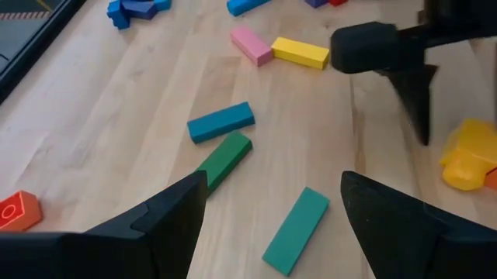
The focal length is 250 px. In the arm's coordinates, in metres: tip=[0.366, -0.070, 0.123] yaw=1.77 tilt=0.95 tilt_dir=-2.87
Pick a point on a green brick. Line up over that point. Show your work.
Green brick: at (287, 245)
Going straight down, the gripper lands at: (277, 243)
Error right in the image: about 0.008 m
Error up in the image: about -0.002 m
Image right, in the arm's axes = (cos(yaw), sin(yaw)) = (cos(1.77), sin(1.77)) = (-0.198, 0.980)
Image up, in the arm's axes = (-sin(yaw), cos(yaw)) = (-0.980, -0.198)
Move = error right * image right + error up * image up = 0.008 * (-0.198, 0.980) + (-0.002) * (-0.980, -0.198) = (0.000, 0.008) m
New position = tip + move = (0.366, -0.070) + (0.000, 0.008) = (0.366, -0.062) m
Distance to move = sqrt(0.000^2 + 0.008^2) = 0.008 m
Lined up already (within 0.02 m)? 0.008 < 0.02, so yes
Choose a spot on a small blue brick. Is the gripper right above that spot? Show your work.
Small blue brick: at (231, 118)
Going straight down, the gripper lands at: (277, 243)
Error right in the image: about -0.043 m
Error up in the image: about 0.130 m
Image right, in the arm's axes = (cos(yaw), sin(yaw)) = (cos(1.77), sin(1.77)) = (-0.198, 0.980)
Image up, in the arm's axes = (-sin(yaw), cos(yaw)) = (-0.980, -0.198)
Move = error right * image right + error up * image up = -0.043 * (-0.198, 0.980) + 0.130 * (-0.980, -0.198) = (-0.119, -0.068) m
New position = tip + move = (0.366, -0.070) + (-0.119, -0.068) = (0.247, -0.138) m
Distance to move = sqrt((-0.119)^2 + (-0.068)^2) = 0.137 m
Lined up (within 0.02 m)? 0.137 >= 0.02, so no
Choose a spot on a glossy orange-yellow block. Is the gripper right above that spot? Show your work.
Glossy orange-yellow block: at (468, 162)
Going straight down, the gripper lands at: (277, 243)
Error right in the image: about 0.159 m
Error up in the image: about 0.054 m
Image right, in the arm's axes = (cos(yaw), sin(yaw)) = (cos(1.77), sin(1.77)) = (-0.198, 0.980)
Image up, in the arm's axes = (-sin(yaw), cos(yaw)) = (-0.980, -0.198)
Move = error right * image right + error up * image up = 0.159 * (-0.198, 0.980) + 0.054 * (-0.980, -0.198) = (-0.084, 0.145) m
New position = tip + move = (0.366, -0.070) + (-0.084, 0.145) = (0.282, 0.075) m
Distance to move = sqrt((-0.084)^2 + 0.145^2) = 0.168 m
Lined up (within 0.02 m)? 0.168 >= 0.02, so no
